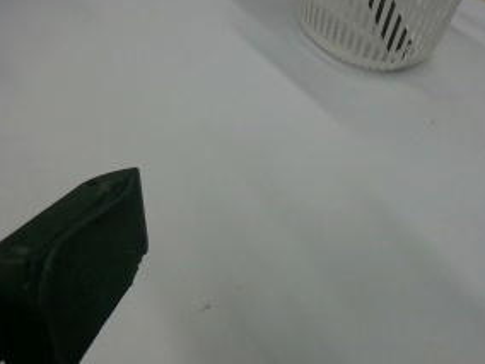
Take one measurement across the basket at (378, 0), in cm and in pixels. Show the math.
Physical size: about 11.8 cm
Opposite edges: (298, 11), (453, 11)
Size in pixels = 453 - 298 = 155 px
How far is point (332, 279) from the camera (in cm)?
19.4
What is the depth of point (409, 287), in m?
0.19
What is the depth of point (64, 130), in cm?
23.6
